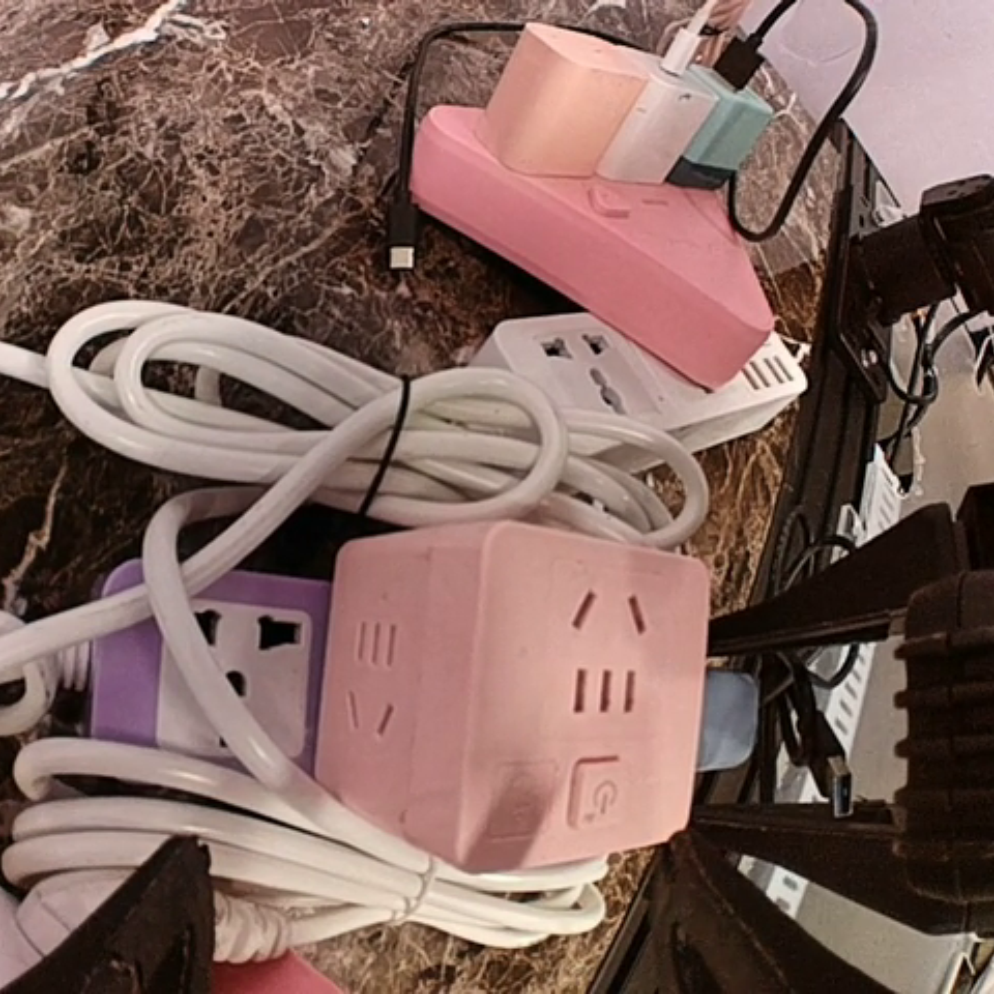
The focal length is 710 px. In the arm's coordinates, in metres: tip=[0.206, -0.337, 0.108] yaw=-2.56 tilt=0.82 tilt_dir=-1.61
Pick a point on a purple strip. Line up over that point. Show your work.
Purple strip: at (278, 674)
Where the gripper would land: (315, 814)
Gap right in the image ≈ -0.002 m
Gap up in the image ≈ 0.029 m
Image right, in the arm's axes = (cos(yaw), sin(yaw)) = (cos(-2.56), sin(-2.56)) = (-0.836, -0.549)
Image up, in the arm's axes = (-sin(yaw), cos(yaw)) = (0.549, -0.836)
Move = gap right · image right + gap up · image up = -0.002 · (-0.836, -0.549) + 0.029 · (0.549, -0.836) = (0.018, -0.023) m
Goal = tip + move = (0.206, -0.337) + (0.018, -0.023) = (0.224, -0.360) m
Distance to move = √(0.018² + (-0.023)²) = 0.029 m
Lined up to begin with (within 0.02 m)? 0.029 ≥ 0.02, so no
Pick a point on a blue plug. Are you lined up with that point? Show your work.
Blue plug: at (723, 721)
Where the gripper would land: (315, 814)
Gap right in the image ≈ 0.091 m
Gap up in the image ≈ 0.013 m
Image right, in the arm's axes = (cos(yaw), sin(yaw)) = (cos(-2.56), sin(-2.56)) = (-0.836, -0.549)
Image up, in the arm's axes = (-sin(yaw), cos(yaw)) = (0.549, -0.836)
Move = gap right · image right + gap up · image up = 0.091 · (-0.836, -0.549) + 0.013 · (0.549, -0.836) = (-0.069, -0.061) m
Goal = tip + move = (0.206, -0.337) + (-0.069, -0.061) = (0.137, -0.398) m
Distance to move = √((-0.069)² + (-0.061)²) = 0.092 m
Lined up (within 0.02 m)? 0.092 ≥ 0.02, so no
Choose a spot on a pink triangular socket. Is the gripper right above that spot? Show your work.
Pink triangular socket: at (609, 230)
Where the gripper would land: (315, 814)
Gap right in the image ≈ 0.089 m
Gap up in the image ≈ 0.157 m
Image right, in the arm's axes = (cos(yaw), sin(yaw)) = (cos(-2.56), sin(-2.56)) = (-0.836, -0.549)
Image up, in the arm's axes = (-sin(yaw), cos(yaw)) = (0.549, -0.836)
Move = gap right · image right + gap up · image up = 0.089 · (-0.836, -0.549) + 0.157 · (0.549, -0.836) = (0.012, -0.180) m
Goal = tip + move = (0.206, -0.337) + (0.012, -0.180) = (0.218, -0.517) m
Distance to move = √(0.012² + (-0.180)²) = 0.180 m
Lined up (within 0.02 m)? 0.180 ≥ 0.02, so no
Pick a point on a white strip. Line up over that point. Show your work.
White strip: at (651, 382)
Where the gripper would land: (315, 814)
Gap right in the image ≈ 0.116 m
Gap up in the image ≈ 0.116 m
Image right, in the arm's axes = (cos(yaw), sin(yaw)) = (cos(-2.56), sin(-2.56)) = (-0.836, -0.549)
Image up, in the arm's axes = (-sin(yaw), cos(yaw)) = (0.549, -0.836)
Move = gap right · image right + gap up · image up = 0.116 · (-0.836, -0.549) + 0.116 · (0.549, -0.836) = (-0.033, -0.161) m
Goal = tip + move = (0.206, -0.337) + (-0.033, -0.161) = (0.173, -0.498) m
Distance to move = √((-0.033)² + (-0.161)²) = 0.164 m
Lined up to begin with (within 0.02 m)? 0.164 ≥ 0.02, so no
